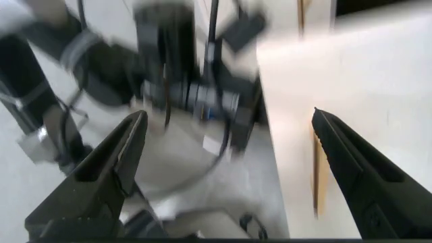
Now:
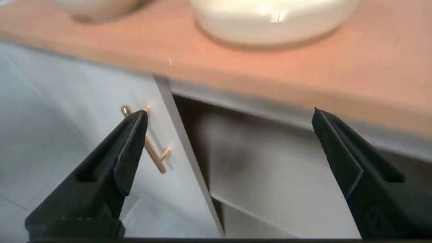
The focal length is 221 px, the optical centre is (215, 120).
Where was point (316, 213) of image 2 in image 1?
out of view
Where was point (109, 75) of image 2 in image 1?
out of view
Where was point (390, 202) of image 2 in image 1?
on the gripper
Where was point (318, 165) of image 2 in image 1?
out of view
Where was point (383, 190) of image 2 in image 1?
on the gripper
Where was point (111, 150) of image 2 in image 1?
on the gripper
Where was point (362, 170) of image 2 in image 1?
on the gripper
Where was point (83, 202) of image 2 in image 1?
on the gripper
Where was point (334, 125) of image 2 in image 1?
on the gripper
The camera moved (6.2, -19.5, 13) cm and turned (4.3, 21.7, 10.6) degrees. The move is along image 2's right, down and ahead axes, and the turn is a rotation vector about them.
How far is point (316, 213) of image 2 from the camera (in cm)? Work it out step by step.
Match in image 1: out of view, so can't triangulate
Depth ≈ 42.6 cm
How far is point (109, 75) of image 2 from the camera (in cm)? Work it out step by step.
Match in image 1: out of view, so can't triangulate
Depth ≈ 30.4 cm
